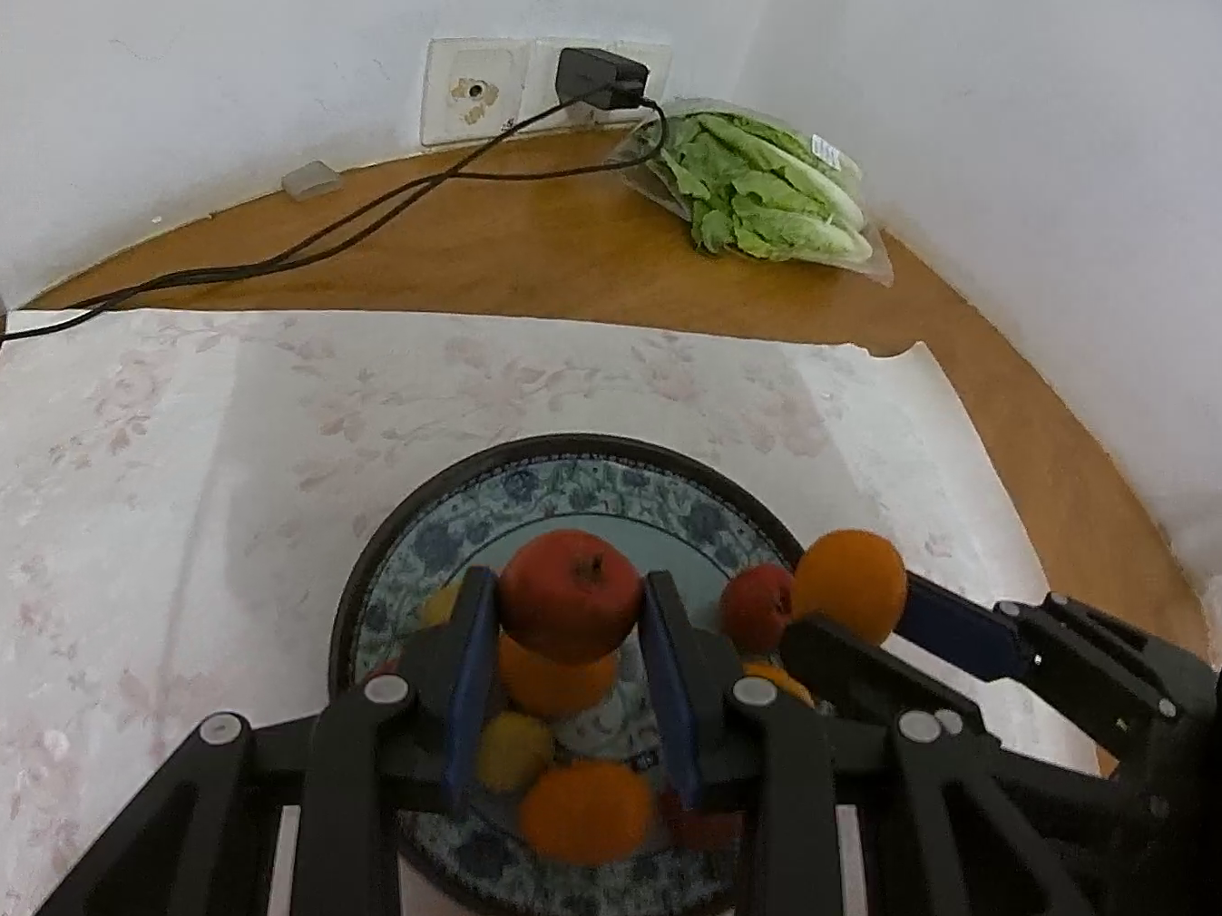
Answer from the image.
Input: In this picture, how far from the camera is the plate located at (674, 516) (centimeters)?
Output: Approximately 21.1 centimeters.
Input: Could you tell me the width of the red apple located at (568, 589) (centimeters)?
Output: I'd put it at 2.8 centimeters.
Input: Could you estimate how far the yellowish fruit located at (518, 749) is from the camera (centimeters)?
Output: About 13.3 centimeters from the camera.
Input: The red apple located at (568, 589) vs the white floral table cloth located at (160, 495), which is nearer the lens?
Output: It's the red apple.
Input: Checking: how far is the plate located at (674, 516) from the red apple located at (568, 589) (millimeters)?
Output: Roughly 114 millimeters.
